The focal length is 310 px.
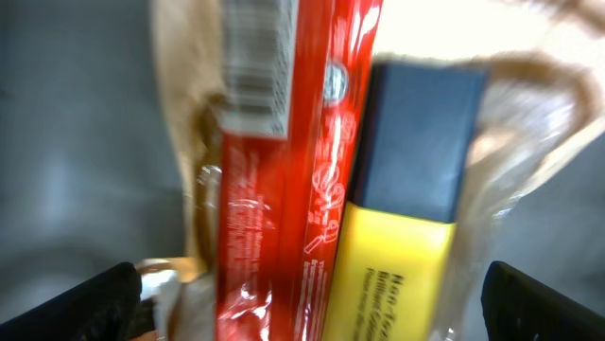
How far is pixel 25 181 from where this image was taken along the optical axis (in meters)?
0.124

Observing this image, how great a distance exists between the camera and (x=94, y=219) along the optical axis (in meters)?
0.128

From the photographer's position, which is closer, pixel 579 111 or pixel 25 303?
pixel 579 111

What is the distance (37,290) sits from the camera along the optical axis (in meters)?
0.138

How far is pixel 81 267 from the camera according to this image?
134 millimetres

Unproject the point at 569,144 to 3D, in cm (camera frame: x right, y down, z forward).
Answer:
(8.8, -0.9, 10.1)

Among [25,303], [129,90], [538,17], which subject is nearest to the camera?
[538,17]

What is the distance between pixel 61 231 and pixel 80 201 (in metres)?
0.018

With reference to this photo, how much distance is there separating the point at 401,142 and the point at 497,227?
6.2 cm

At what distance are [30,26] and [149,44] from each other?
0.141 feet

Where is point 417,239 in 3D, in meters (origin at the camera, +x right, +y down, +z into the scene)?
(0.030, 0.018, 0.080)

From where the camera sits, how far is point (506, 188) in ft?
0.347

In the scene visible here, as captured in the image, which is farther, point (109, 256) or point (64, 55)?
point (109, 256)

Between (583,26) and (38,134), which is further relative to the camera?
(38,134)

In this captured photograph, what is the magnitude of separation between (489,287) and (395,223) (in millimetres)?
36

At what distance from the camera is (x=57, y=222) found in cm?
12.9

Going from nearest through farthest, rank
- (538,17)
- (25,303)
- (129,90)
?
1. (538,17)
2. (129,90)
3. (25,303)

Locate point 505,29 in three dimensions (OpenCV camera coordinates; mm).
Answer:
(61, -43, 92)

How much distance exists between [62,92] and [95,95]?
0.48 inches

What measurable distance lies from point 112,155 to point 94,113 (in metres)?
0.017

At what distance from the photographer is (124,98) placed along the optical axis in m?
0.114

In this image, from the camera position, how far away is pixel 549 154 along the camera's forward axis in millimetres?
102

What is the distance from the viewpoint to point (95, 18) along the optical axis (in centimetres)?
10.7
